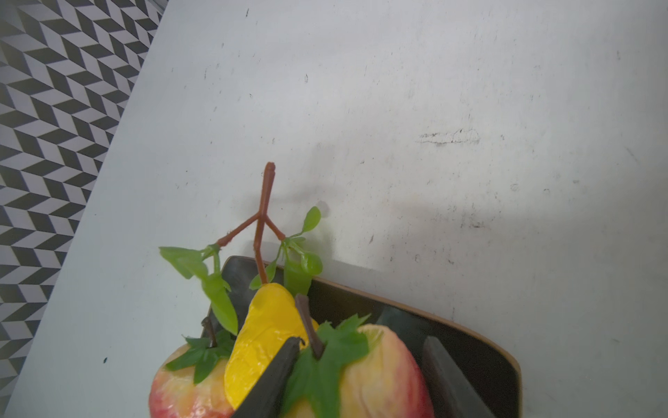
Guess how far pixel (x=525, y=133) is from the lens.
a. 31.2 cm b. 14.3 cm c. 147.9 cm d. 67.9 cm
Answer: b.
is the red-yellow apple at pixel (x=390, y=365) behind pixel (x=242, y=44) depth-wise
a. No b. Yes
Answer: a.
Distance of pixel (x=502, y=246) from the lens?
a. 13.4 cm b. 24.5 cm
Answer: a.
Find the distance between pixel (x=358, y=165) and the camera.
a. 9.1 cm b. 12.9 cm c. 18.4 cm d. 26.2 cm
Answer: c.
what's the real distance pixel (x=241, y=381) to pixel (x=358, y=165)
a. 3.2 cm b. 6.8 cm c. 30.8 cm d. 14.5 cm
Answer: d.
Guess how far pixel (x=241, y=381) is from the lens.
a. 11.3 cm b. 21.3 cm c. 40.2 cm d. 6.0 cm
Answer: a.
